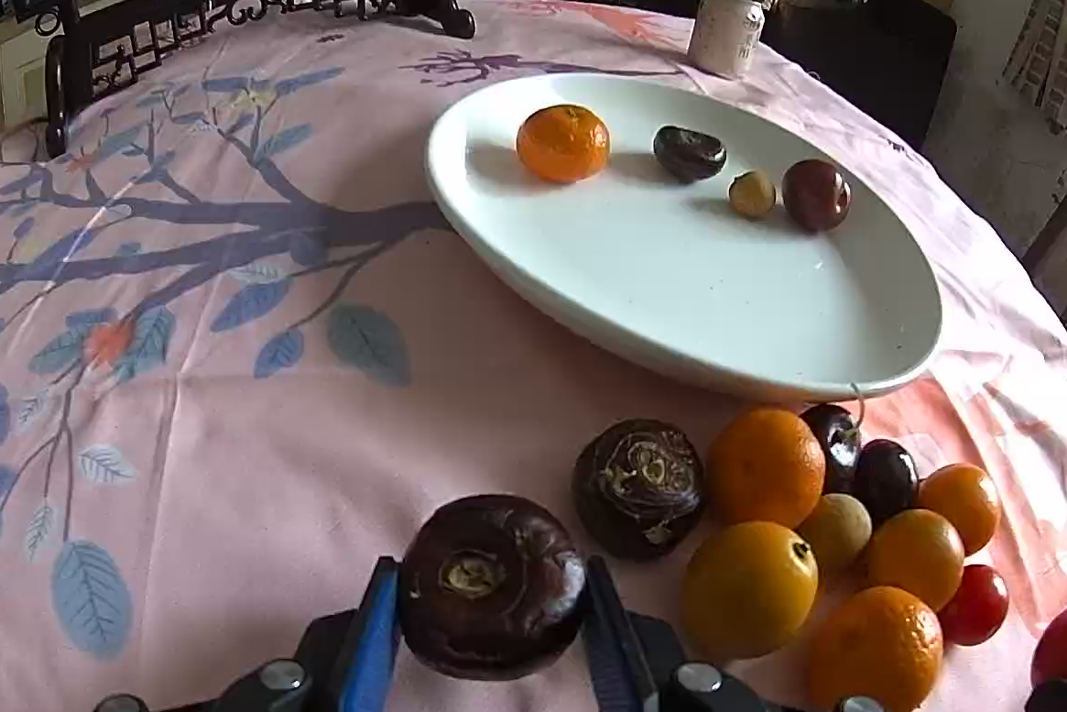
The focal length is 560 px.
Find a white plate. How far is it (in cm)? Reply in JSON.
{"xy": [637, 260], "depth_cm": 22.5}
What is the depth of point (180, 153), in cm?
28.2
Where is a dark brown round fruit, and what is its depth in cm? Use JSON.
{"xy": [490, 583], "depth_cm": 10.7}
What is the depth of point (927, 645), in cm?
10.6
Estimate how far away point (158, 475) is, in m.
0.16
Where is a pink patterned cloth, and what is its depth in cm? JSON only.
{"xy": [185, 368], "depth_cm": 18.3}
